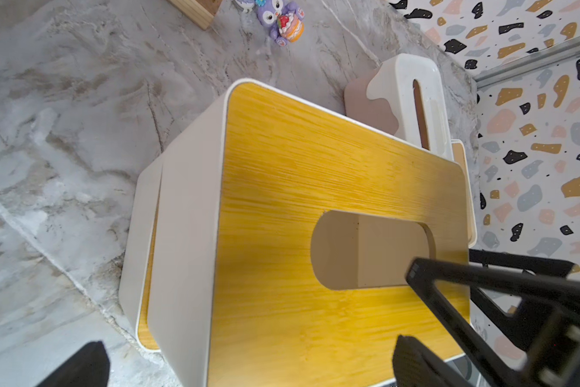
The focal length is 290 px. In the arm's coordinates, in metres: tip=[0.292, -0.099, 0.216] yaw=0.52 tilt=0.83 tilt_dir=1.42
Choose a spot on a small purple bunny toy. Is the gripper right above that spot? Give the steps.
Small purple bunny toy: at (278, 15)
Going straight down, the gripper lands at: (231, 341)
Offset right in the picture ≈ 0.148 m
Offset up in the picture ≈ 0.283 m
Picture right, in the arm's axes = (cos(yaw), sin(yaw)) = (cos(0.52), sin(0.52)) = (0.868, 0.497)
Picture up, in the arm's axes = (-sin(yaw), cos(yaw)) = (-0.497, 0.868)
Move = offset right · picture right + offset up · picture up = 0.148 · (0.868, 0.497) + 0.283 · (-0.497, 0.868) = (-0.012, 0.319) m
New position = tip + move = (0.292, -0.099) + (-0.012, 0.319) = (0.280, 0.220) m
Length of the move = √((-0.012)² + 0.319²) = 0.319 m
Lined up (within 0.02 m)? 0.319 ≥ 0.02, so no
